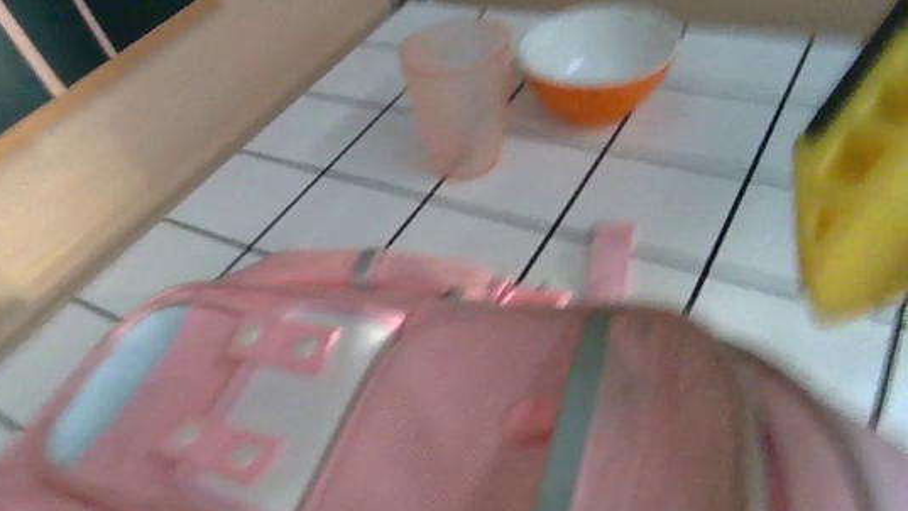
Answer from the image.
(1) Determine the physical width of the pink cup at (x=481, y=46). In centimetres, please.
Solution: 6.7cm
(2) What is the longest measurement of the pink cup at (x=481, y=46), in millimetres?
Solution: 113mm
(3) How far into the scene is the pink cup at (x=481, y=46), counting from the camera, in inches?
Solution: 18.6in
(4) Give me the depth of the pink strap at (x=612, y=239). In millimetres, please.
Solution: 441mm
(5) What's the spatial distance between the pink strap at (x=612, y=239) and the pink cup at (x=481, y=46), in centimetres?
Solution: 16.6cm
